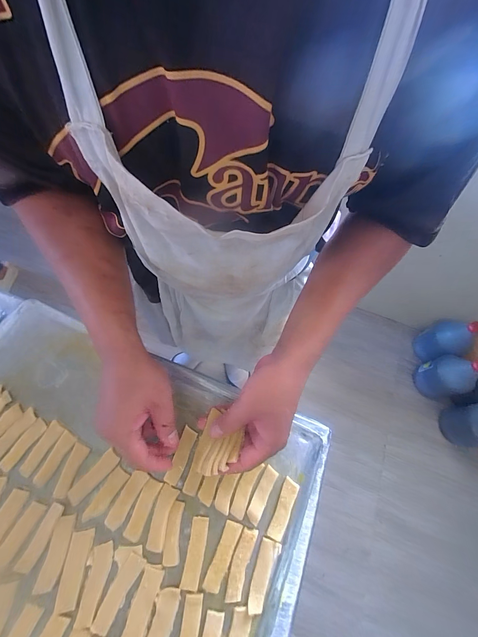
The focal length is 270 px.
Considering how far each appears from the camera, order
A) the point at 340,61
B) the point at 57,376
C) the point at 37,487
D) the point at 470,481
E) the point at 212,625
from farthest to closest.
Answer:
the point at 470,481 > the point at 57,376 > the point at 37,487 > the point at 212,625 > the point at 340,61

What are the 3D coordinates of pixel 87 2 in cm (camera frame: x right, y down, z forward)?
(-6.6, -13.8, 11.9)

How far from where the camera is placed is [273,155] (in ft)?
0.536

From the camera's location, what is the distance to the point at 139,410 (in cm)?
26.2

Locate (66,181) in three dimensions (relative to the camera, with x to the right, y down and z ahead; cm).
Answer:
(-15.8, -12.6, 25.1)

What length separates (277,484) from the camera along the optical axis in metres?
0.313

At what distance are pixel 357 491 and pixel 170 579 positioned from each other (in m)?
1.122

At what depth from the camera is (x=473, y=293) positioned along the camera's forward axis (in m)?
1.241

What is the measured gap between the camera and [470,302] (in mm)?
1247

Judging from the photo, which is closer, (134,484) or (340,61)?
(340,61)

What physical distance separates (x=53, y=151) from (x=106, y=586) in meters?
0.392

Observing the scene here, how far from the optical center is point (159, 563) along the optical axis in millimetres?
277

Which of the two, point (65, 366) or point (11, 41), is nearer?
point (11, 41)

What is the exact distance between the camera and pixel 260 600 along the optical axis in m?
0.266

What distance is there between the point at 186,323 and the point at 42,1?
47.3 centimetres

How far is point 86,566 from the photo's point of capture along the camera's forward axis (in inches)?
10.81

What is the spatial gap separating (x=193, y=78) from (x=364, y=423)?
56.59 inches

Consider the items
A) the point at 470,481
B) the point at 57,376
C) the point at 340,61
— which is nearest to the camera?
the point at 340,61

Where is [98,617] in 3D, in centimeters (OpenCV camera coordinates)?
(-13.3, 28.3, 25.9)

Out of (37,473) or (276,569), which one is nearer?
(276,569)

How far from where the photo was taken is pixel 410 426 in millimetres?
1250

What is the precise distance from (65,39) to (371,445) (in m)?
1.460

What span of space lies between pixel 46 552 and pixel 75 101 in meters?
0.394
